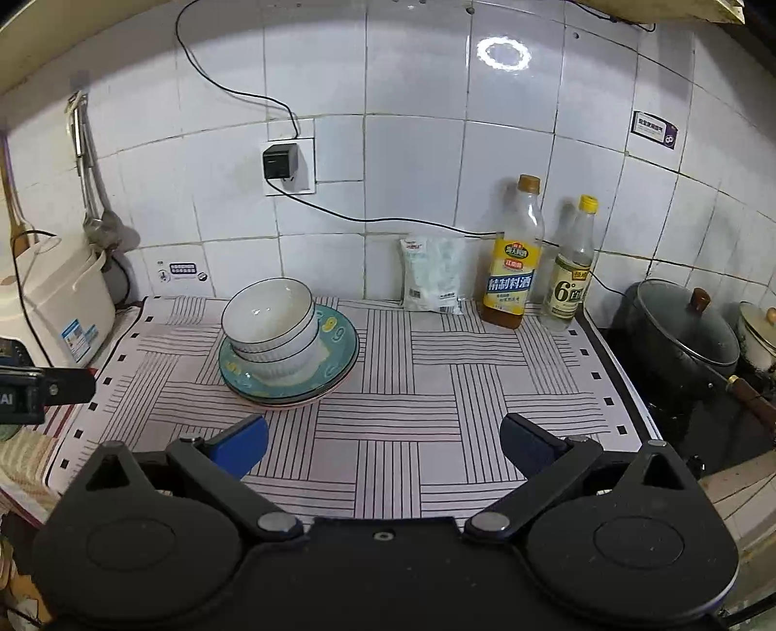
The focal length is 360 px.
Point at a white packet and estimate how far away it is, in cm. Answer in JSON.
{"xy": [432, 259], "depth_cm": 58.1}
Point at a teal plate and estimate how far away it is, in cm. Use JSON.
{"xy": [330, 367], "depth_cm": 48.6}
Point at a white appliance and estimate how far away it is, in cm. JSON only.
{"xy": [76, 309], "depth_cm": 44.2}
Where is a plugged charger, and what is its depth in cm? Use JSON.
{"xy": [281, 158], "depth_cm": 43.4}
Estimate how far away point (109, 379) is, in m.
0.472
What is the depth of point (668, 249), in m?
0.593
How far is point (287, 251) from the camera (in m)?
0.611
